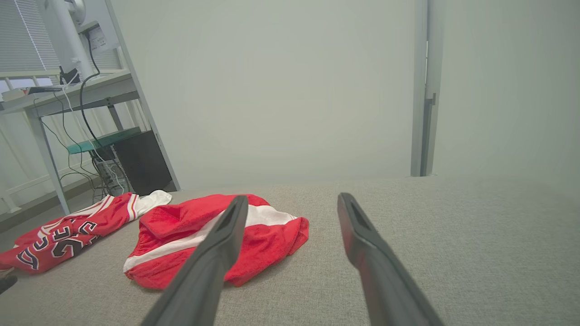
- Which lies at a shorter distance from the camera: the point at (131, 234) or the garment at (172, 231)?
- the garment at (172, 231)
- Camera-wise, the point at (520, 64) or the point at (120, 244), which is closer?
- the point at (120, 244)
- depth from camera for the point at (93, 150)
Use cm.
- 135.3 cm
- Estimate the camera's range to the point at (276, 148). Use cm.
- 81.7 cm
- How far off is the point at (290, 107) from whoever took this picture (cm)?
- 74.5 cm
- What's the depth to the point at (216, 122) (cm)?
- 82.7 cm
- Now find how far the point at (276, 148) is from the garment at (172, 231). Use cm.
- 56.3 cm
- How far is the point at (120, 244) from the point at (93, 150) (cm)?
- 135.6 cm
